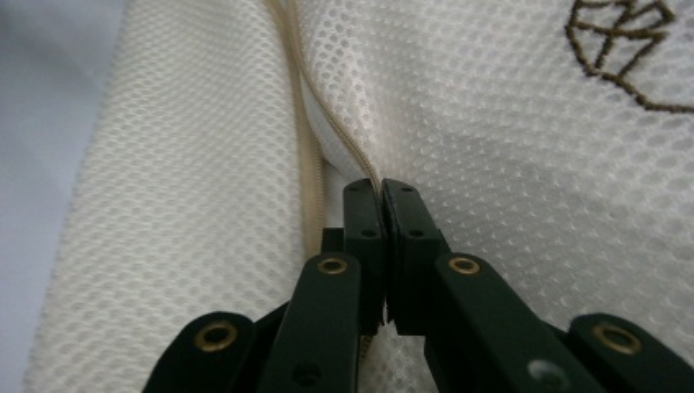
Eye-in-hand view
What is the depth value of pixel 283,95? The distance from the camera to pixel 283,95 is 14.0 cm.
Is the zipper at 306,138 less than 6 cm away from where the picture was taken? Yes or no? no
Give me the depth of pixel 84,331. Pixel 84,331 lies at roughly 11.8 cm from the camera.
